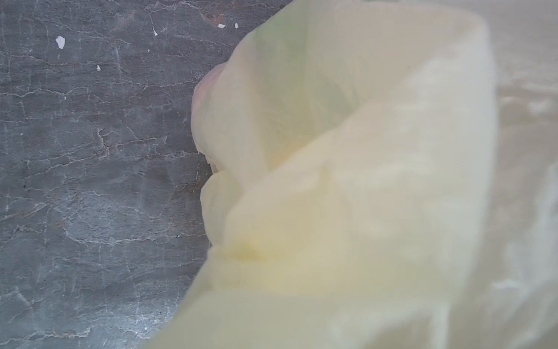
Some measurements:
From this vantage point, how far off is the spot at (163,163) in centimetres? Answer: Around 20 cm.
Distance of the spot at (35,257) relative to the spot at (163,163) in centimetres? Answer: Around 10 cm.
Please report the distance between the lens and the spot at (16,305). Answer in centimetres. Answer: Around 17 cm.
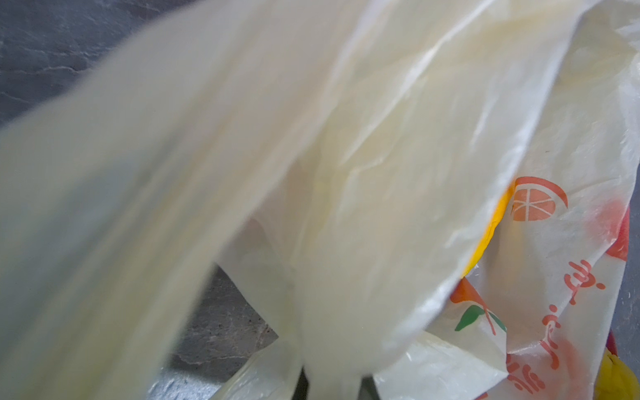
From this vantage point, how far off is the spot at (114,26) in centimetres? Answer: Around 13 cm.
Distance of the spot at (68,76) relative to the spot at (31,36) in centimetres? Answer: Around 2 cm.
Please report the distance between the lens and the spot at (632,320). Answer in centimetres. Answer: Around 45 cm.
